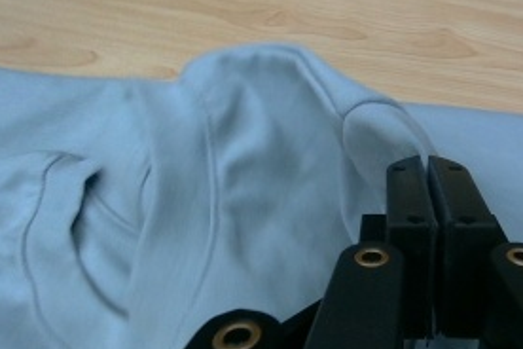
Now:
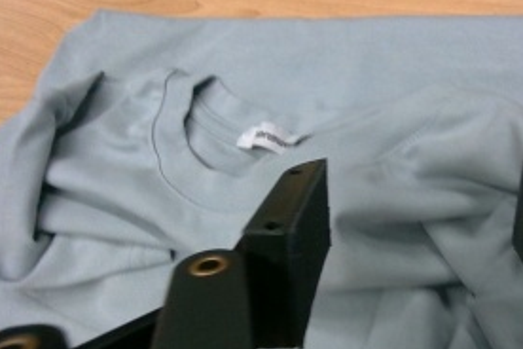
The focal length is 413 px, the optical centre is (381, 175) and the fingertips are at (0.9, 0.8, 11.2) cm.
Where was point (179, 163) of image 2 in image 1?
[66, 296]
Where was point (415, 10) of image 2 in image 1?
[364, 80]
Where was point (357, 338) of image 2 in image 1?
out of view
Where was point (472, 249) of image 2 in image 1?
out of view
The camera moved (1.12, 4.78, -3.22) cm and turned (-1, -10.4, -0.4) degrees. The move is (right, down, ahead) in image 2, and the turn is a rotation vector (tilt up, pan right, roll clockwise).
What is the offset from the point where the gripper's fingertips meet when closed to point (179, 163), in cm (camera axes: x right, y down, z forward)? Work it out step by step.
Match in image 1: (66, 296)
Lens distortion: small
With the camera's turn undone = (66, 296) rotated by (1, 10.4, 0.4) degrees = (172, 274)
Parallax in y = 274 - 163 = 111 px
Pixels from centre = 274 - 175 = 99 px
Depth = (focal length · move down - pixels from centre · move ahead) / parallax = (413 · 4.78 - 99 · (-3.22)) / 111 = (1974.14 - (-318.78)) / 111 = 2292.92 / 111 = 20.7 cm
Right of the camera = (x - centre x) · depth / focal length = (179 - 381) · 20.7 / 413 = -10.1 cm
Down from the camera = (y - centre y) · depth / focal length = (163 - 175) · 20.7 / 413 = -0.6 cm
Offset = (right, down, depth) - fingertips = (-10.1, -0.6, 20.7) - (0.9, 0.8, 11.2) = (-11.0, -1.4, 9.5) cm
Between the fingers? no
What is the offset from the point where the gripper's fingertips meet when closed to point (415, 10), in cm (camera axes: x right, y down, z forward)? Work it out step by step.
Match in image 1: (364, 80)
Lens distortion: small
With the camera's turn undone = (364, 80) rotated by (1, 10.4, 0.4) degrees = (440, 72)
Parallax in y = 72 - 10 = 62 px
Pixels from centre = 72 - 175 = -103 px
Depth = (focal length · move down - pixels from centre · move ahead) / parallax = (413 · 4.78 - (-103) · (-3.22)) / 62 = (1974.14 - 331.66) / 62 = 1642.48 / 62 = 26.5 cm
Right of the camera ≈ 2.3 cm
Down from the camera ≈ -10.7 cm
Offset = (right, down, depth) - fingertips = (2.3, -10.7, 26.5) - (0.9, 0.8, 11.2) = (1.4, -11.5, 15.3) cm
Between the fingers? no
